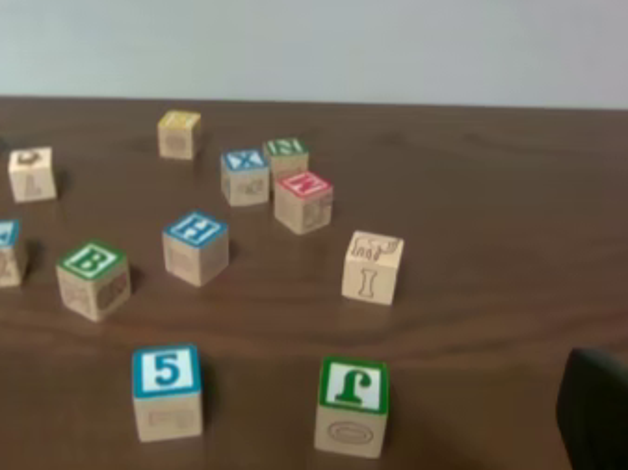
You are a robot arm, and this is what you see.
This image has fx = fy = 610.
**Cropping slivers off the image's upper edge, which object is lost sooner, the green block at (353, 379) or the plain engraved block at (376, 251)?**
The plain engraved block.

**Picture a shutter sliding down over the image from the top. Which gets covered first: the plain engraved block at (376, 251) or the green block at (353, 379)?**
The plain engraved block.

